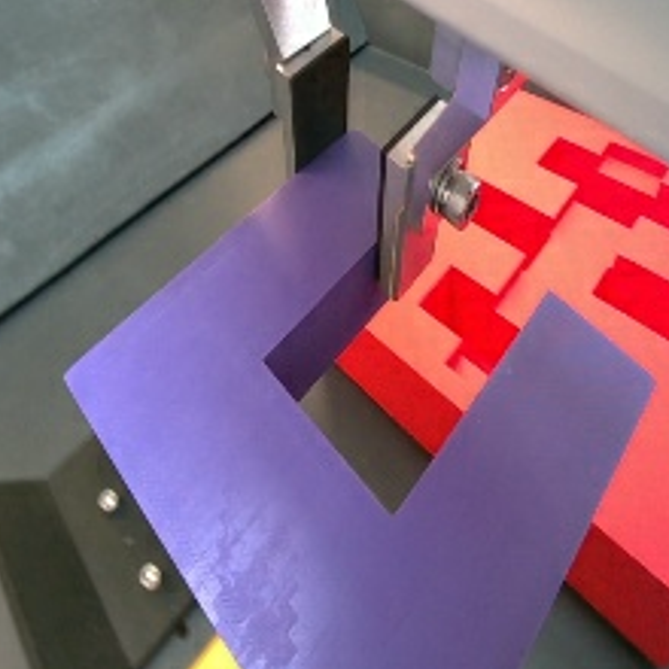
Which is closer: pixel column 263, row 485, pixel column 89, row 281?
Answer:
pixel column 263, row 485
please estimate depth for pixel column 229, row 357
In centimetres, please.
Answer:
12.2
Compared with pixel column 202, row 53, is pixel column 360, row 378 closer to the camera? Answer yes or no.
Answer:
Yes.
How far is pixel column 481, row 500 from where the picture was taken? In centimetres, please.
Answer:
10.7
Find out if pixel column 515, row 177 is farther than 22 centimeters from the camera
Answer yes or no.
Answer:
Yes.
